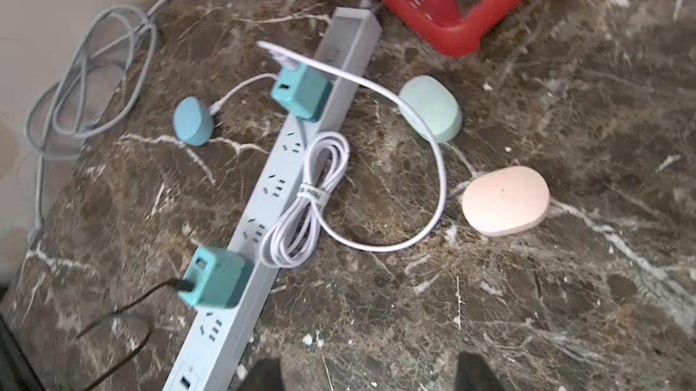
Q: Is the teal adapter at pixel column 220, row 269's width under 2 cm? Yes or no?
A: no
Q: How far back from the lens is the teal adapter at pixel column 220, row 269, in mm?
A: 312 mm.
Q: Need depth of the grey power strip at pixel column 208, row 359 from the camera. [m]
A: Estimated at 0.334 m.
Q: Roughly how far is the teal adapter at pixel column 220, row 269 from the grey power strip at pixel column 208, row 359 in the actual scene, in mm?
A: Somewhere around 82 mm.
